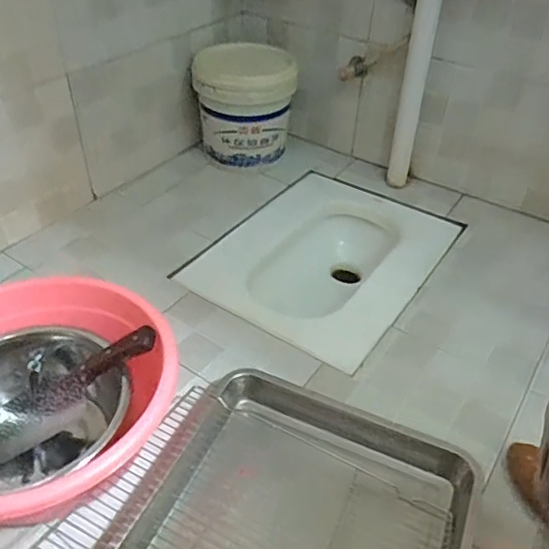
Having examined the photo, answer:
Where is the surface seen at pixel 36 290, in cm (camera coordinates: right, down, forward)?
(-35.3, 2.4, 80.1)

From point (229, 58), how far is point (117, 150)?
385 millimetres

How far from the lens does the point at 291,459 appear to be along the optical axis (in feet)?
2.490

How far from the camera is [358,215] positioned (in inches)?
51.39

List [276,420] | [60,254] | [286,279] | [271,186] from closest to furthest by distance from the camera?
1. [276,420]
2. [60,254]
3. [286,279]
4. [271,186]

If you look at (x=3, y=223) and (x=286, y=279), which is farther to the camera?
(x=286, y=279)

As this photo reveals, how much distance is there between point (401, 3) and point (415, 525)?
1057mm

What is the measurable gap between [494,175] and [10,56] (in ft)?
3.557

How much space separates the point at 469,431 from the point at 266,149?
2.716ft

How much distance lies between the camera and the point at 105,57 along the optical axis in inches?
50.52

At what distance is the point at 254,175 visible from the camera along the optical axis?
137.9 centimetres

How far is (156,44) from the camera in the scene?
1.347 metres

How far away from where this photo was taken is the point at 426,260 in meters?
1.222

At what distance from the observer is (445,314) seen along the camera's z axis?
3.409 feet

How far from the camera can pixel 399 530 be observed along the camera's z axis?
0.713 meters

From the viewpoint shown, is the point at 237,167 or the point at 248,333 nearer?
the point at 248,333

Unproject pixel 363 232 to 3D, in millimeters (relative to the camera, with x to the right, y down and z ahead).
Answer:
(211, -100, 1287)

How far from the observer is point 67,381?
766mm

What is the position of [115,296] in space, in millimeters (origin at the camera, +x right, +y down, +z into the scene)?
(-240, 33, 815)

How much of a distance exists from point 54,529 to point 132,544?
102mm

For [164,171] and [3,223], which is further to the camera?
[164,171]

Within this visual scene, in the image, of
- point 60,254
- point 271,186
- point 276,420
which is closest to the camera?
point 276,420

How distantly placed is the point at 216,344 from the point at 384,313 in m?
0.387
